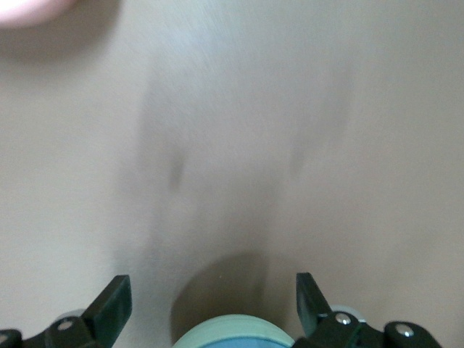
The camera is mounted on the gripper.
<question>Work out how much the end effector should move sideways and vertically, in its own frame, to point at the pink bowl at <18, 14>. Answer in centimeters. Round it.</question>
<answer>left: 12 cm, up: 16 cm</answer>
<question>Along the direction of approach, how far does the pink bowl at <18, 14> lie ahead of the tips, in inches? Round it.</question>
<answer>1 in</answer>
